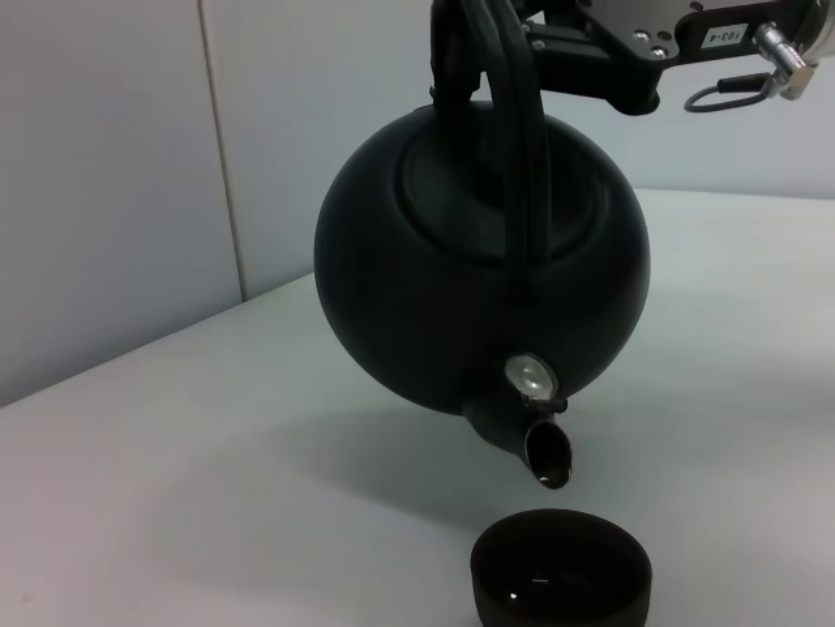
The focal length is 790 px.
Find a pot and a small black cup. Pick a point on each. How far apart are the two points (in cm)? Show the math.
Pot: at (484, 276), depth: about 23.4 cm
Small black cup: at (561, 570), depth: about 24.0 cm
Offset in the image plane: about 9.1 cm
Depth offset = 24.0 - 23.4 = 0.6 cm
Total distance = sqrt(offset in the image plane^2 + depth offset^2) = sqrt(9.1^2 + 0.6^2) = 9.1 cm
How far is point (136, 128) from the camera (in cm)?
46.9
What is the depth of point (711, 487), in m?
0.306
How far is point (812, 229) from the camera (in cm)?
60.5
